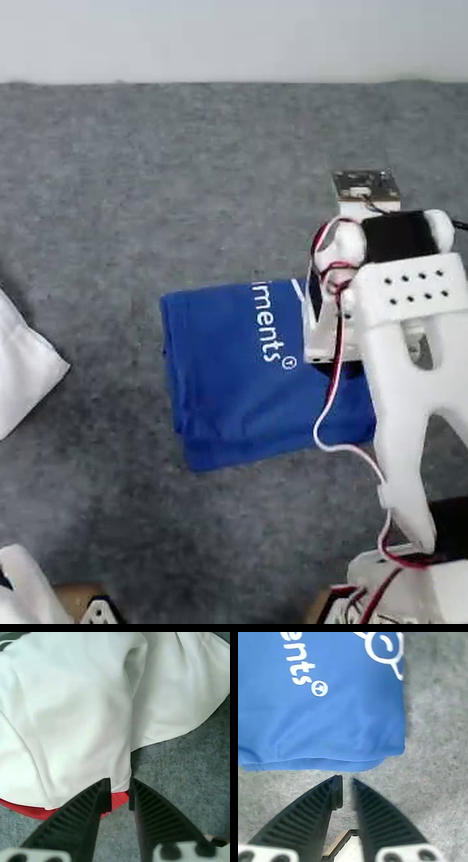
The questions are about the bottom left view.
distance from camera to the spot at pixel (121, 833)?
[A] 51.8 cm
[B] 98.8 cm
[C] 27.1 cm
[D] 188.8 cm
C
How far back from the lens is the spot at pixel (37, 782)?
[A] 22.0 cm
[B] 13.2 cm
A
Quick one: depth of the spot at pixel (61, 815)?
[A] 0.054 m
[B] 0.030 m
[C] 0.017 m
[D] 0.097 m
D
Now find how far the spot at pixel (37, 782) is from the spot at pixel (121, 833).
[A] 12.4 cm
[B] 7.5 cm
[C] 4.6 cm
A
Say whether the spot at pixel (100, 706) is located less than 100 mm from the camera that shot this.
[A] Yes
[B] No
B
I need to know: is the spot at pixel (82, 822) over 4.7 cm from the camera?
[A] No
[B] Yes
B
